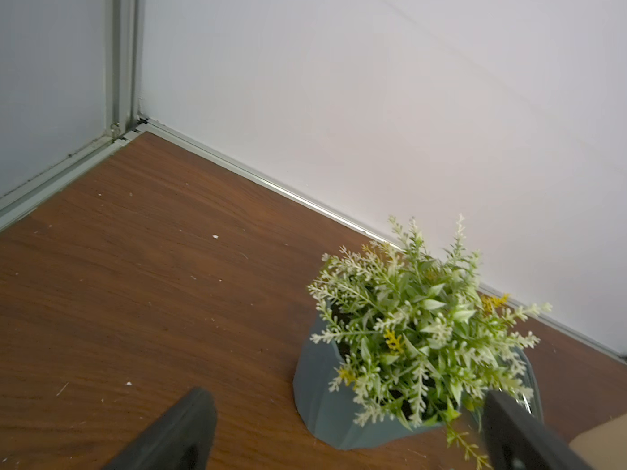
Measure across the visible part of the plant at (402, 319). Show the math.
Real span ≈ 16.2 cm
Opposite edges: (309, 285), (523, 364)
Span in pixels = √((523 − 309)² + (364 − 285)²) = 228 px
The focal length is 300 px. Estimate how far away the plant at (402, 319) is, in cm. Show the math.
Distance from the camera = focal length × real span / span in pixels = 300 × 16.2 / 228 = 21.3 cm
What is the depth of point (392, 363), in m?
0.203
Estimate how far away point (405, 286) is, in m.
0.209
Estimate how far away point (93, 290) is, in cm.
28.6
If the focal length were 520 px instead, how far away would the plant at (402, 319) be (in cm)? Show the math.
Distance from the camera = focal length × real span / span in pixels = 520 × 16.2 / 228 = 36.9 cm
